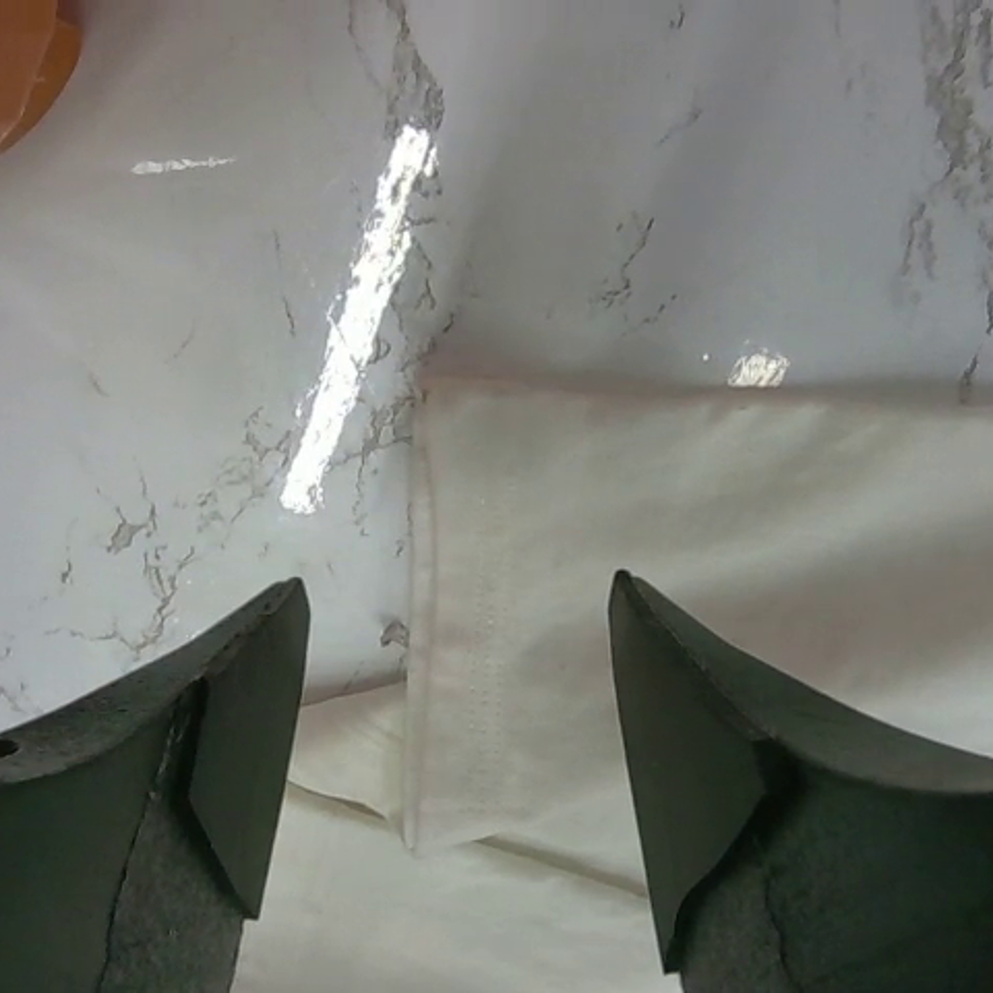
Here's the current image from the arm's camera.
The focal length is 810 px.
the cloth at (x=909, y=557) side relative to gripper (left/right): right
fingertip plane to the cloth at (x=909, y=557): 0.022 m
